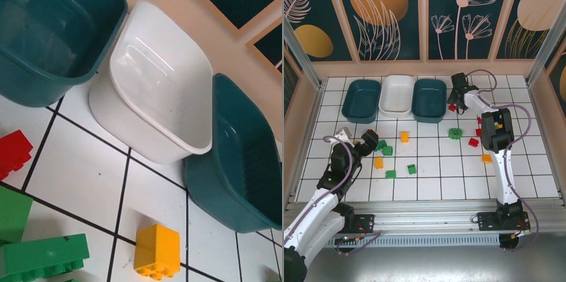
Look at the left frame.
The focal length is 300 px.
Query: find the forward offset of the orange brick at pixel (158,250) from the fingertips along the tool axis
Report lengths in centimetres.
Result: Around 13.6 cm to go.
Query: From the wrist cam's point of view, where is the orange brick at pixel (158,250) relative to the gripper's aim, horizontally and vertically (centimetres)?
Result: Jog 1.7 cm to the right and 14.5 cm down.
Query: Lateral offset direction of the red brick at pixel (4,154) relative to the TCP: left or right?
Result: The answer is left.
